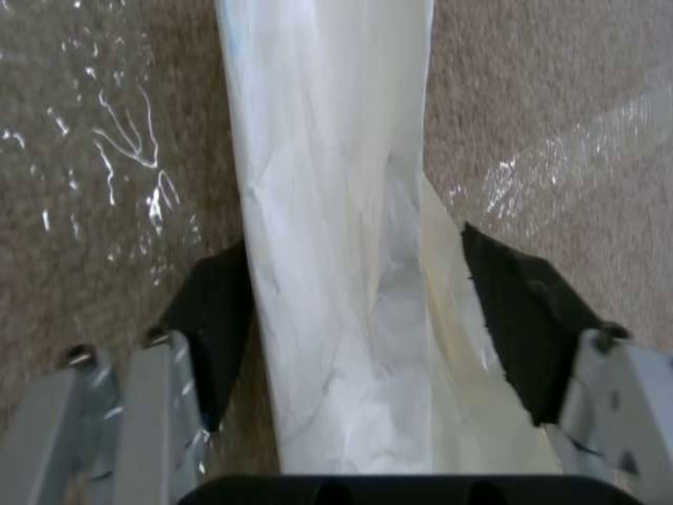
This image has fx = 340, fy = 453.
Which of these two is further from the camera: the point at 449,113, the point at 621,111?
=> point at 621,111
